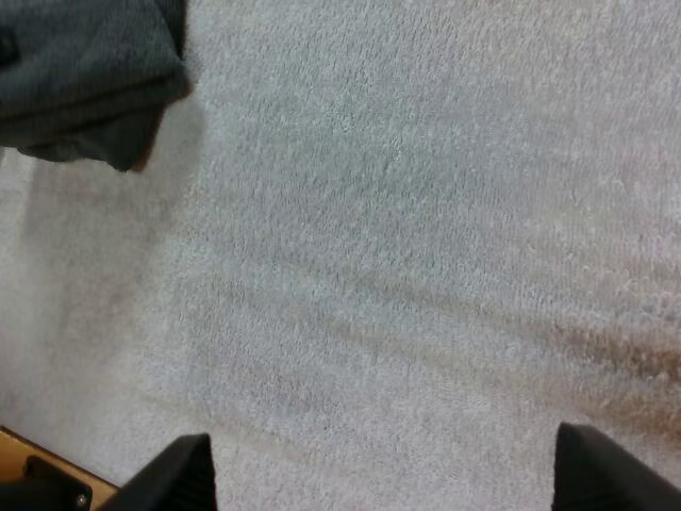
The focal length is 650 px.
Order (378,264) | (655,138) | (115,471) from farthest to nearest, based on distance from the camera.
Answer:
(115,471)
(378,264)
(655,138)

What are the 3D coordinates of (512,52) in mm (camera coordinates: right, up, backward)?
(86, 112, -342)

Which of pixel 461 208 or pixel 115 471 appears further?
pixel 115 471

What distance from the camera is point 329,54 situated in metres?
0.40

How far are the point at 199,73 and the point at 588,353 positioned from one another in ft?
1.05

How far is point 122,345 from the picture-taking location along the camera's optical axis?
1.550 ft

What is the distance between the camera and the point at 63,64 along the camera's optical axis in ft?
1.44

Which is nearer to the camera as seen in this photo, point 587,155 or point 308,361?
point 587,155

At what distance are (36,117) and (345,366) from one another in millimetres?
267

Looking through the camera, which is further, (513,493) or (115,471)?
(115,471)

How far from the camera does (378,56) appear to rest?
385 millimetres

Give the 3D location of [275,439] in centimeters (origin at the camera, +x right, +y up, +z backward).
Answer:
(-4.5, -10.7, -40.1)

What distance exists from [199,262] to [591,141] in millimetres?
262

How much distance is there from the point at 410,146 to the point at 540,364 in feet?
0.46

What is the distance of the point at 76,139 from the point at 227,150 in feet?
0.36

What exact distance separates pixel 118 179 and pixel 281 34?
0.17m

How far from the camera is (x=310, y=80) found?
41.0 centimetres

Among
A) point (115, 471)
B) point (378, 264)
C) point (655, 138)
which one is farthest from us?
point (115, 471)

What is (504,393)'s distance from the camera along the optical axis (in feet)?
1.10

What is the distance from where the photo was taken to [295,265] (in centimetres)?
40.4

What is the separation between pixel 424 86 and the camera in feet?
1.21

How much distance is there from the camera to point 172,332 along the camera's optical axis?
1.480ft

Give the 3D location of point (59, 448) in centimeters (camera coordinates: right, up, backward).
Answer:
(-21.9, -13.9, -49.5)
